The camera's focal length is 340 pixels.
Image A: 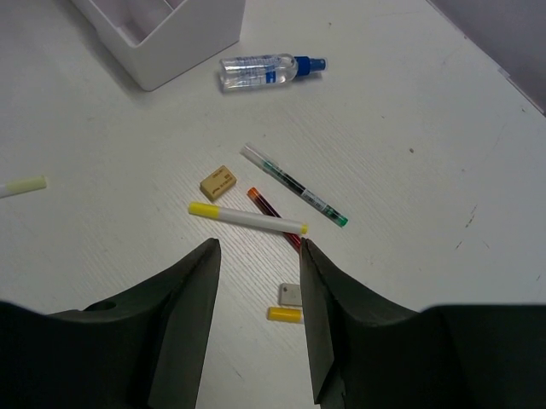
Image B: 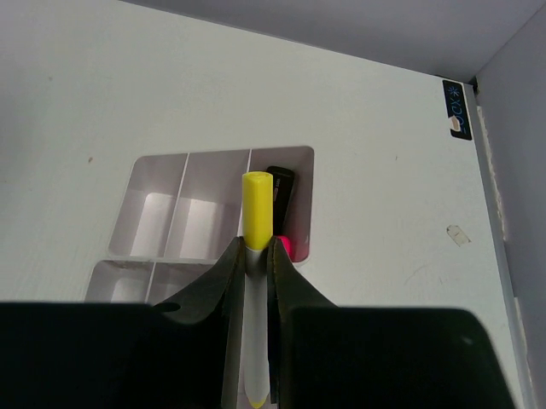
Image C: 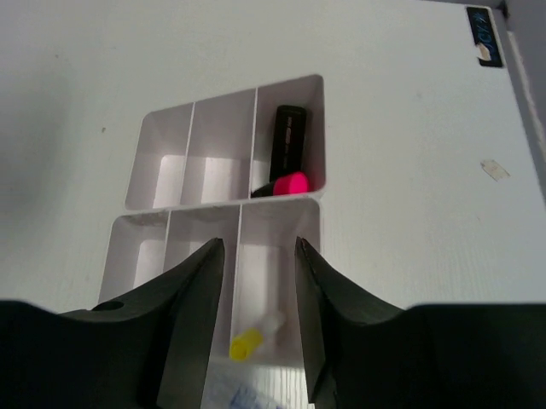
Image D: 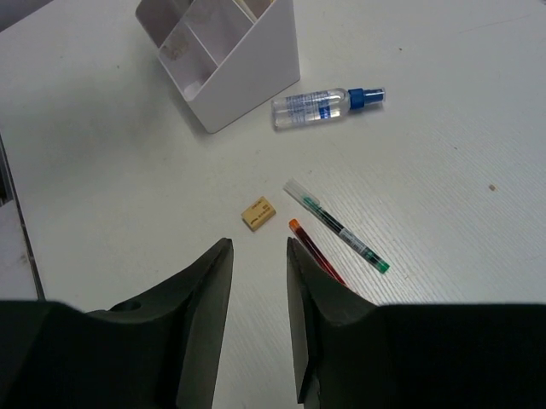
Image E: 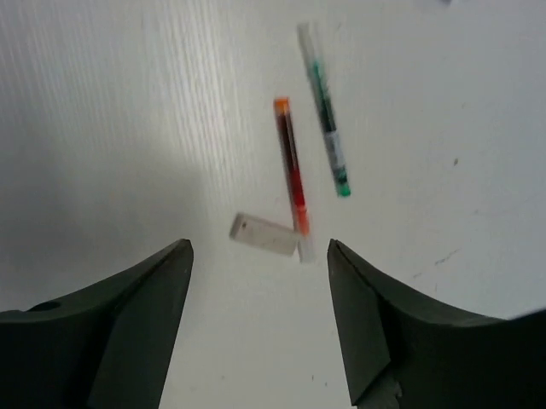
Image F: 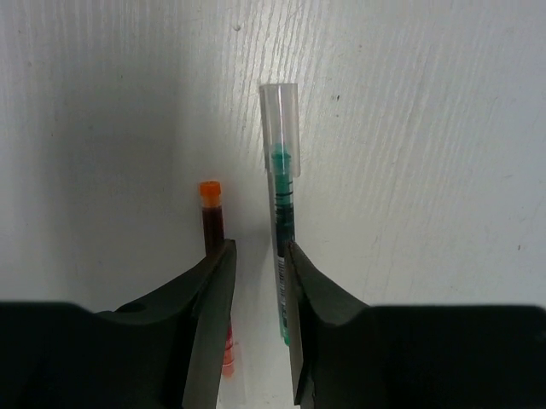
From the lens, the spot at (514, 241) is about 21 centimetres away.
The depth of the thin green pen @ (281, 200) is 16 centimetres.
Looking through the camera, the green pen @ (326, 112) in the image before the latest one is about 27 centimetres away.
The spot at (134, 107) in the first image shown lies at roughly 37 centimetres from the camera.
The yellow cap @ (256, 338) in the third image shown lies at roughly 20 centimetres from the camera.
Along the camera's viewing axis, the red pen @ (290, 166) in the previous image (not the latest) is 27 centimetres out.
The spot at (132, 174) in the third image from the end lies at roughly 43 centimetres from the camera.
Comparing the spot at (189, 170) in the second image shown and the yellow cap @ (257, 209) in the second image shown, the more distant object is the spot at (189, 170) in the second image shown.
